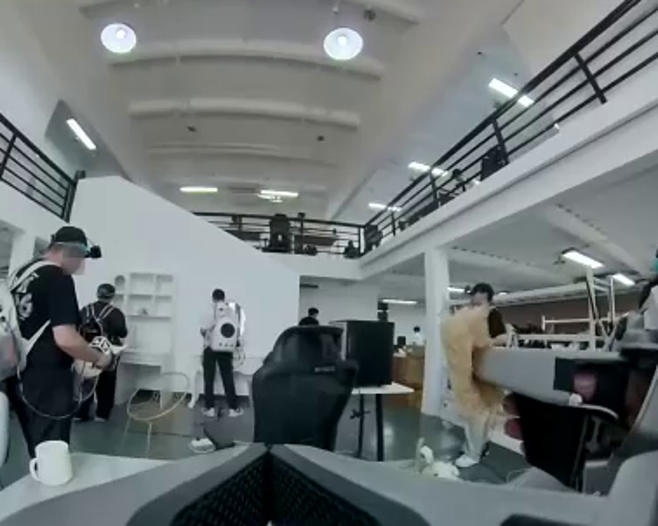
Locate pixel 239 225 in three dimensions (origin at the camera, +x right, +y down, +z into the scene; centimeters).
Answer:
(-180.1, -81.2, 520.9)

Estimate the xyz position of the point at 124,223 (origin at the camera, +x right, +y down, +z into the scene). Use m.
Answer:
(-2.881, -0.698, 3.106)

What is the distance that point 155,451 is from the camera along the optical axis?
4.851ft

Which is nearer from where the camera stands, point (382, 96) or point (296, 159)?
point (382, 96)

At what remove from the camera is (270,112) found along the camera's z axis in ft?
16.482

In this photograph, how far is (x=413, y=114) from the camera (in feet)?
14.432

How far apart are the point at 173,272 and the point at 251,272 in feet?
3.692

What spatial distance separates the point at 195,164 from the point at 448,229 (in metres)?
5.732

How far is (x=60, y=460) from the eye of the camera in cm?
28.3

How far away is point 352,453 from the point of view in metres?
1.956

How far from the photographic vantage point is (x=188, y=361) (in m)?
3.000

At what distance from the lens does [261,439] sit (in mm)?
810

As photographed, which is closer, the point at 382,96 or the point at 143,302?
the point at 143,302

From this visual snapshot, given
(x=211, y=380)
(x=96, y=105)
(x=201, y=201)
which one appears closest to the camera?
(x=211, y=380)

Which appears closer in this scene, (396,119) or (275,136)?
(396,119)

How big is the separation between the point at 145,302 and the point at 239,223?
268.8 cm

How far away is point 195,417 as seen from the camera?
2.398 meters

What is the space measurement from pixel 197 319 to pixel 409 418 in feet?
10.407

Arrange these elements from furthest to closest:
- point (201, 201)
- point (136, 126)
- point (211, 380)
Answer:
point (201, 201)
point (136, 126)
point (211, 380)

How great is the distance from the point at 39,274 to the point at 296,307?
3.290 m

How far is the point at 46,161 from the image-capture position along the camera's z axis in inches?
93.01

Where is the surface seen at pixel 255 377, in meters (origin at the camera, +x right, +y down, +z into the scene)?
(-0.250, 0.396, 0.825)

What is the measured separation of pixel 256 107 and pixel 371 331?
5.056m
